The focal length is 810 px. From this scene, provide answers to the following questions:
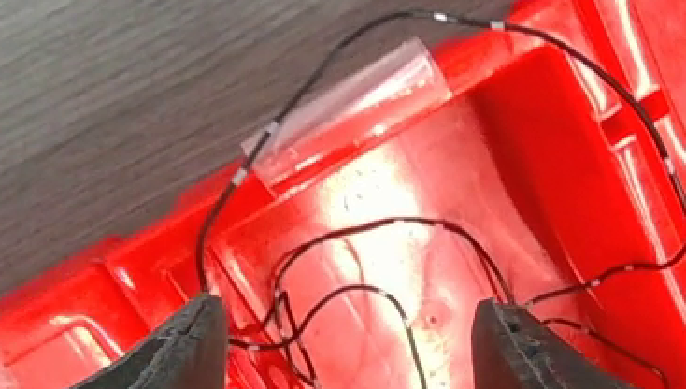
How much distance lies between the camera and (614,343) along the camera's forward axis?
10.47 inches

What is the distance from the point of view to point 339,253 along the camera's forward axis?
263 millimetres

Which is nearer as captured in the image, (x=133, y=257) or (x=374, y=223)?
(x=133, y=257)

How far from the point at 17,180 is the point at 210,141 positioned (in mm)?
57

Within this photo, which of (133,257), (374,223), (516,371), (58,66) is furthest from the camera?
(374,223)

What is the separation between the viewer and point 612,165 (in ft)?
0.626

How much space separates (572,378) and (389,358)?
180 mm

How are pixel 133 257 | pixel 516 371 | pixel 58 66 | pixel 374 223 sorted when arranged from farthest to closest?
pixel 374 223, pixel 58 66, pixel 133 257, pixel 516 371

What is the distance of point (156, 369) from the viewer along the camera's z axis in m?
0.103

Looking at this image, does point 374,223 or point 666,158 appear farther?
point 374,223

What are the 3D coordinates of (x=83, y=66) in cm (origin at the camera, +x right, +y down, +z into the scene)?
(-7.5, -3.7, 23.9)

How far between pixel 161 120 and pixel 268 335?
2.99 inches

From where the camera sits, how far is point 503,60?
17.9cm

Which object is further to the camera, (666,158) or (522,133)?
(522,133)

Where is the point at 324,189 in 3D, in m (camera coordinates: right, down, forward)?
(-0.006, -0.001, 0.256)

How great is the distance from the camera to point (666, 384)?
0.780ft

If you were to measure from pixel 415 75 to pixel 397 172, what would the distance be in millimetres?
88

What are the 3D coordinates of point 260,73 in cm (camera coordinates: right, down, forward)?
(-2.5, -3.7, 24.8)

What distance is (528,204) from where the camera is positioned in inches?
10.40

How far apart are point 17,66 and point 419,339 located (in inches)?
6.00

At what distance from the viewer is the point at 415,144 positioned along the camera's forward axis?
0.258m

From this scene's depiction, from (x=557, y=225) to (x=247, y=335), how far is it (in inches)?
4.07

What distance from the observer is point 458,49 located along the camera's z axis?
7.06 inches
